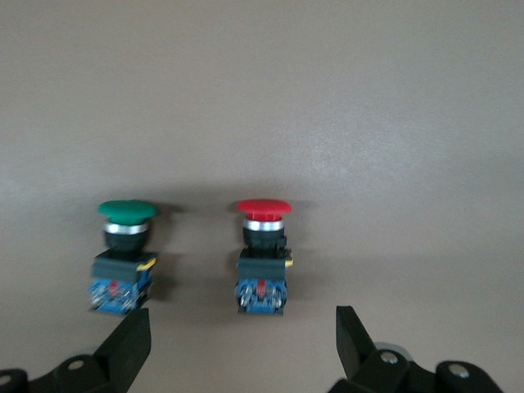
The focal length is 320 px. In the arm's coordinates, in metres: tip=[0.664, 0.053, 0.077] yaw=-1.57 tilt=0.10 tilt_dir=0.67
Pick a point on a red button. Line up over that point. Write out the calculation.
Red button: pixel (264, 255)
Spot straight below the gripper: (252, 280)
Offset right in the image: about 0.009 m
Offset up in the image: about 0.017 m
Image right, in the arm's axes = (cos(yaw), sin(yaw)) = (cos(-1.57), sin(-1.57)) = (0.001, -1.000)
Image up, in the arm's axes = (-sin(yaw), cos(yaw)) = (1.000, 0.001)
Move = offset right * image right + offset up * image up = 0.009 * (0.001, -1.000) + 0.017 * (1.000, 0.001) = (0.017, -0.009) m
Target = tip + move = (0.664, 0.053) + (0.017, -0.009) = (0.681, 0.044) m
Distance to move = sqrt(0.017^2 + (-0.009)^2) = 0.019 m
Lined up before the move (within 0.02 m)? 0.019 < 0.02, so yes
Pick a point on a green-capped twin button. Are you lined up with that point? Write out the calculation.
Green-capped twin button: pixel (124, 255)
Spot straight below the gripper: (252, 280)
Offset right in the image: about -0.094 m
Offset up in the image: about 0.016 m
Image right, in the arm's axes = (cos(yaw), sin(yaw)) = (cos(-1.57), sin(-1.57)) = (0.001, -1.000)
Image up, in the arm's axes = (-sin(yaw), cos(yaw)) = (1.000, 0.001)
Move = offset right * image right + offset up * image up = -0.094 * (0.001, -1.000) + 0.016 * (1.000, 0.001) = (0.016, 0.094) m
Target = tip + move = (0.664, 0.053) + (0.016, 0.094) = (0.680, 0.147) m
Distance to move = sqrt(0.016^2 + 0.094^2) = 0.095 m
Lined up (within 0.02 m)? 0.095 >= 0.02, so no
